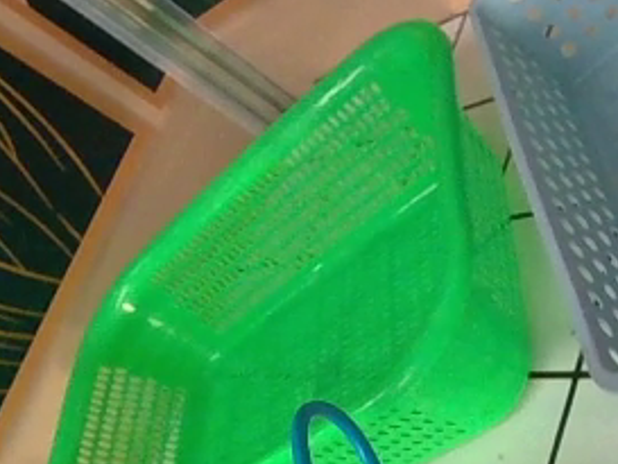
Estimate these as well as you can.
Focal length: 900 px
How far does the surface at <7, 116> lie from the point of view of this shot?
30.5 in.
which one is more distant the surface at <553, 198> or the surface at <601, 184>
The surface at <601, 184>.
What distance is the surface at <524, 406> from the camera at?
16.9 in.
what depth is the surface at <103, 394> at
25.8 in.
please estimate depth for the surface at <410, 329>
20.8 in.
